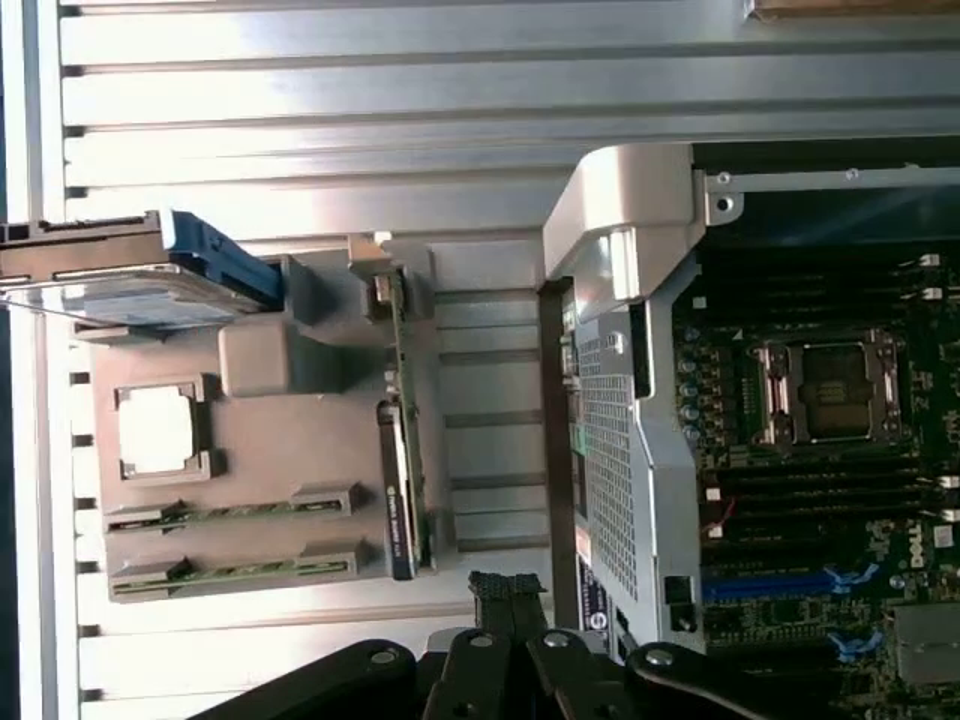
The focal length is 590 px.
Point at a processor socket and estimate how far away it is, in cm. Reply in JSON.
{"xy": [831, 390], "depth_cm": 36.7}
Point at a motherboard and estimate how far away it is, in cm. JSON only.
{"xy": [818, 353], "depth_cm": 36.8}
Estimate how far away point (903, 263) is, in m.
0.370
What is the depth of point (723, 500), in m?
0.363
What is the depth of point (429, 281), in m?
0.379
